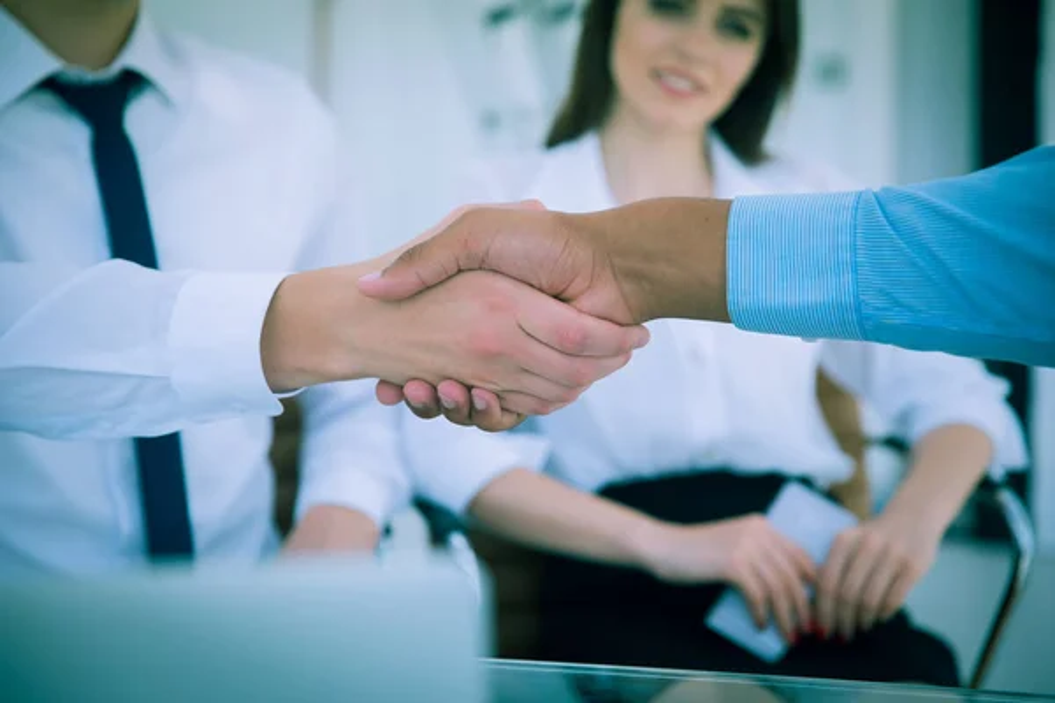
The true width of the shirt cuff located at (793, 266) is 103 mm.
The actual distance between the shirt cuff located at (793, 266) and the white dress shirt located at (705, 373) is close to 314 mm.
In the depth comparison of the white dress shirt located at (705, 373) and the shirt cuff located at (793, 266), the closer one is the shirt cuff.
